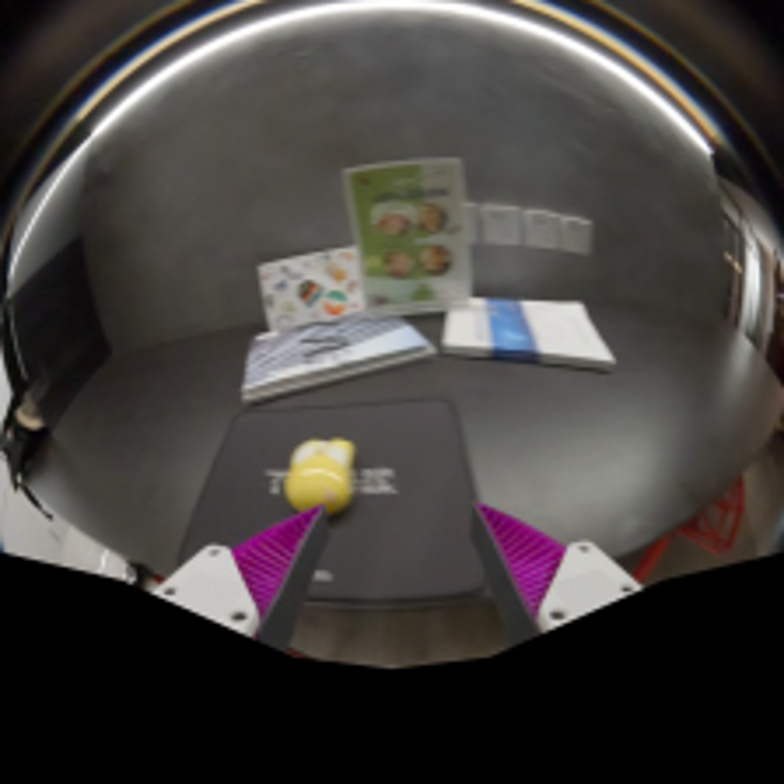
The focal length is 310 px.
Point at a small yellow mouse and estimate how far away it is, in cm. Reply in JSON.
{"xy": [323, 470], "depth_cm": 25.8}
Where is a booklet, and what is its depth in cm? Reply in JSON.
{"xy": [337, 355], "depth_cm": 48.6}
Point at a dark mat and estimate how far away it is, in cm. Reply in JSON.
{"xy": [369, 463], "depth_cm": 31.6}
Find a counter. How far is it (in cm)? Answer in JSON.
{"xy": [141, 386], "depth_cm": 49.0}
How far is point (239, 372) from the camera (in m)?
0.495
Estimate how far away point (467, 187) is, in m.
0.521
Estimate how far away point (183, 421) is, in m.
0.390
